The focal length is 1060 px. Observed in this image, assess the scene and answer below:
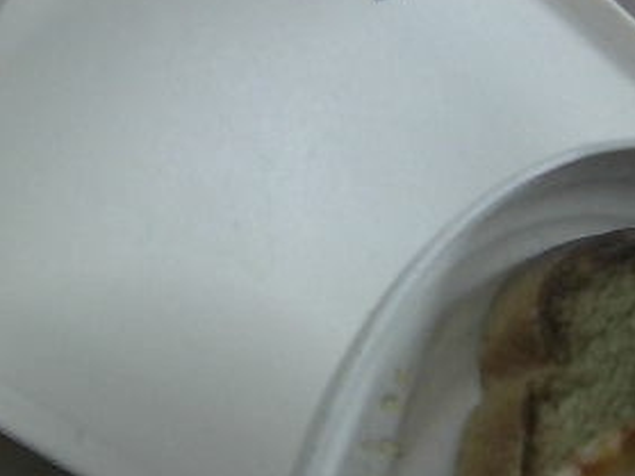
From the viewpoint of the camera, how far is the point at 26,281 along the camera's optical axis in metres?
0.254

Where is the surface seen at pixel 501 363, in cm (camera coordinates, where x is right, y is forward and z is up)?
(3.2, 19.7, -2.2)

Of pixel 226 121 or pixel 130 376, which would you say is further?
pixel 226 121

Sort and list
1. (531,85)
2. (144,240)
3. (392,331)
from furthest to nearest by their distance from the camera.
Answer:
1. (531,85)
2. (144,240)
3. (392,331)

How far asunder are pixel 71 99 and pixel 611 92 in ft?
0.658

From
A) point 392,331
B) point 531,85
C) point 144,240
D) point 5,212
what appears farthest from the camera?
point 531,85

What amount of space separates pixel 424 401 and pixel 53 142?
12.0cm

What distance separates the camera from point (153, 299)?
0.273 meters

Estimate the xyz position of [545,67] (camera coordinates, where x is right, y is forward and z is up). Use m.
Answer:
(0.076, 0.366, 0.058)

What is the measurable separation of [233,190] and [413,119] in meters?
0.069

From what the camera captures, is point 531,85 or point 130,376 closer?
point 130,376

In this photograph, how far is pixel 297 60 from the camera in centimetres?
31.0

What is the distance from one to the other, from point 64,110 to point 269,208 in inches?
2.55

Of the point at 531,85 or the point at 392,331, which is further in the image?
the point at 531,85

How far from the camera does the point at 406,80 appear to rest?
33.2 cm

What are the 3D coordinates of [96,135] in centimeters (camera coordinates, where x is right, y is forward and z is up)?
(-5.7, 27.0, 2.6)

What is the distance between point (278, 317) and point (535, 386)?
0.115 metres

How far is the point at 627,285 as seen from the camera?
184mm

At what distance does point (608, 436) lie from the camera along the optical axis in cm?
17.3

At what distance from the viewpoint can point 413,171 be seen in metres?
0.328

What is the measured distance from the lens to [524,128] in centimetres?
35.6

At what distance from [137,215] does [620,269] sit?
0.430ft

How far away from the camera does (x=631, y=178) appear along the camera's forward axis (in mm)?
225
